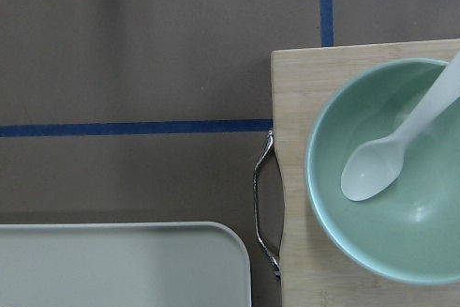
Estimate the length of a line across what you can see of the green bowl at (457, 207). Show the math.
Actual span ≈ 13.4 cm
Opposite edges: (422, 59), (422, 283)
Span in the image = 283 − 59 = 224 px
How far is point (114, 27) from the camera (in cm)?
37.6
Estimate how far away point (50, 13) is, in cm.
38.2
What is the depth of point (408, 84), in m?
0.287
